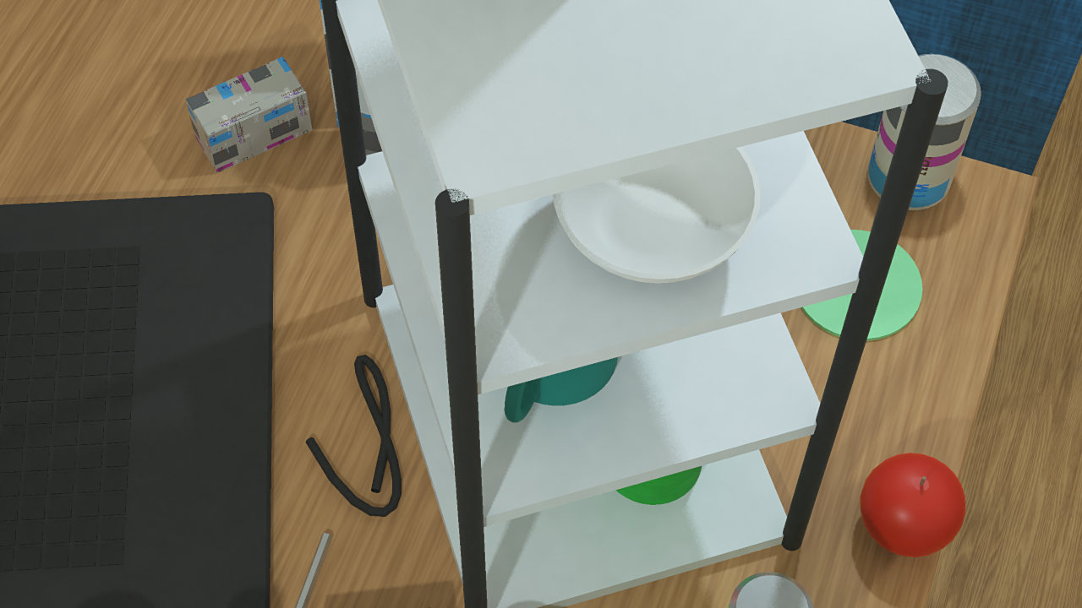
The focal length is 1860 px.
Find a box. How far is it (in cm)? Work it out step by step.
Location: (249, 114)
Opposite edges: (196, 138), (304, 89)
Size in pixels = sqrt((304 - 196)^2 + (138 - 89)^2) = 119 px
Real size: about 9.3 cm
Depth = focal length * real size / size in pixels = 1860 * 9.3 / 119 = 145.4 cm
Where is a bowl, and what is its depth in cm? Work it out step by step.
Location: (665, 217)
Opposite edges: (578, 247), (759, 201)
Size in pixels = sqrt((759 - 578)^2 + (247 - 201)^2) = 187 px
Real size: about 10.1 cm
Depth = focal length * real size / size in pixels = 1860 * 10.1 / 187 = 100.5 cm
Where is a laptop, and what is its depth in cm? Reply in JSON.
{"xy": [136, 402], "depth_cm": 135.9}
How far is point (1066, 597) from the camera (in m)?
2.131
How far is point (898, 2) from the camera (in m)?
1.618
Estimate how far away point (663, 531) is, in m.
1.308
